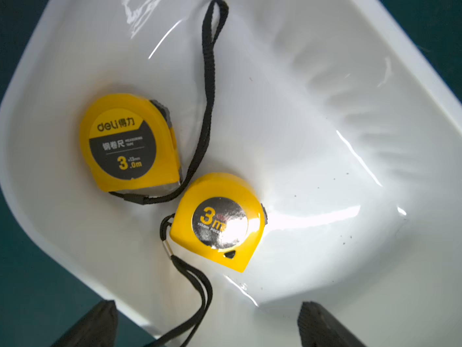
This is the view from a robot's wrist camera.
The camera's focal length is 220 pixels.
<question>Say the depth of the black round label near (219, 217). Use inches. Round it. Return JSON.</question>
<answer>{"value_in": 5}</answer>
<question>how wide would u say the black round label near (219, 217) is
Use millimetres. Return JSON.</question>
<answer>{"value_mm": 35}</answer>
